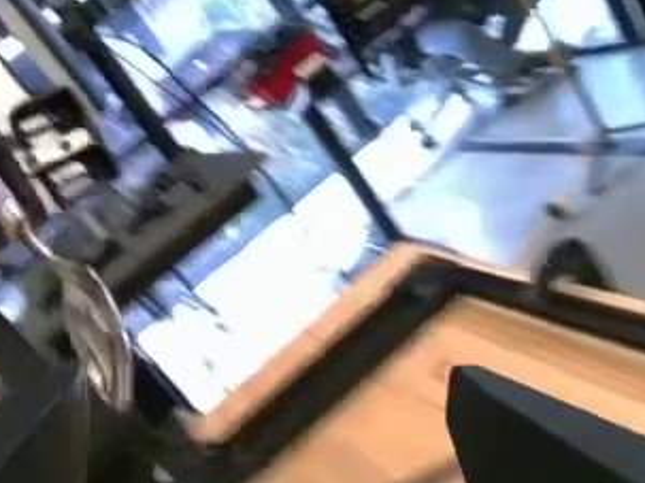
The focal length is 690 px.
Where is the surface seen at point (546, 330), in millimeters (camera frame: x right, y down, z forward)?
(179, 74, 592)

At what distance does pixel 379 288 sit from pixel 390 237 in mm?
2112

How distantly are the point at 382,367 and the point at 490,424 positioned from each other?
0.592m

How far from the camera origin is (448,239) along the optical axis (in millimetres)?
2756

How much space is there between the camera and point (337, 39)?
2449 millimetres

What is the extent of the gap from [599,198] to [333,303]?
71.97 inches

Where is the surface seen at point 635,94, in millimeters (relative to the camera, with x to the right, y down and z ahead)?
(1181, -560, 2867)

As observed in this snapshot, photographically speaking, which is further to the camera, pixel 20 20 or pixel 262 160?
pixel 262 160

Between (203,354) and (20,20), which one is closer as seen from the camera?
(20,20)

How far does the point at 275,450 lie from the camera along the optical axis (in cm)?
65.0

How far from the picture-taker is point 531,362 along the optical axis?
1.871 feet

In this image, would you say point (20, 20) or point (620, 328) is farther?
point (20, 20)

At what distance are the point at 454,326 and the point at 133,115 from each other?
922 millimetres

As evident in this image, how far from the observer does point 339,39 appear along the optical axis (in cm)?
231.2

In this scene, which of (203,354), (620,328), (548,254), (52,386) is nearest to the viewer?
(52,386)

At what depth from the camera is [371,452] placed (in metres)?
0.582

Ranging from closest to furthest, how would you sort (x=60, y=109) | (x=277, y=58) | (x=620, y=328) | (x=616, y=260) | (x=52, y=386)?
(x=52, y=386)
(x=60, y=109)
(x=620, y=328)
(x=616, y=260)
(x=277, y=58)

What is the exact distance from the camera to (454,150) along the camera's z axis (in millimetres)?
3454

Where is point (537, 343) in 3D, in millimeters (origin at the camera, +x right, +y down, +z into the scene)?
(170, 83, 585)

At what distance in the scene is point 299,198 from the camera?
365.1 centimetres

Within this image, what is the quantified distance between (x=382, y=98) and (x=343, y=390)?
3358 millimetres

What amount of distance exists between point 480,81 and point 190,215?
2828 mm

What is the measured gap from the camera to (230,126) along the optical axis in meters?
3.597
